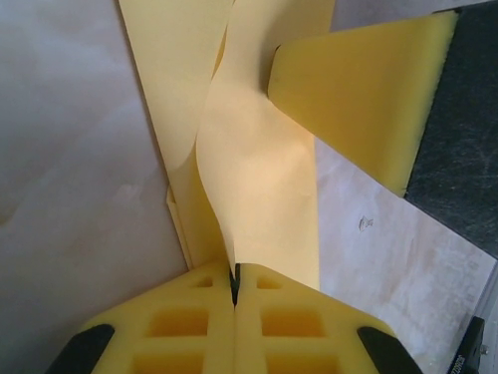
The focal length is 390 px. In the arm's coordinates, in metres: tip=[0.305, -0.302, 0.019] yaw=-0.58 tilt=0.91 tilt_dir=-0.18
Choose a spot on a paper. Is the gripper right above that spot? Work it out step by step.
Paper: at (259, 187)
Going straight down, the gripper lands at: (221, 277)
Gap right in the picture ≈ 0.011 m
Gap up in the picture ≈ 0.022 m
Picture right, in the arm's axes = (cos(yaw), sin(yaw)) = (cos(-0.58), sin(-0.58)) = (0.836, -0.548)
Picture up, in the arm's axes = (-sin(yaw), cos(yaw)) = (0.548, 0.836)
Move = gap right · picture right + gap up · picture up = 0.011 · (0.836, -0.548) + 0.022 · (0.548, 0.836) = (0.021, 0.012) m
Goal = tip + move = (0.305, -0.302) + (0.021, 0.012) = (0.326, -0.290) m
Length of the move = √(0.021² + 0.012²) = 0.024 m
Lined up (within 0.02 m)? 0.024 ≥ 0.02, so no
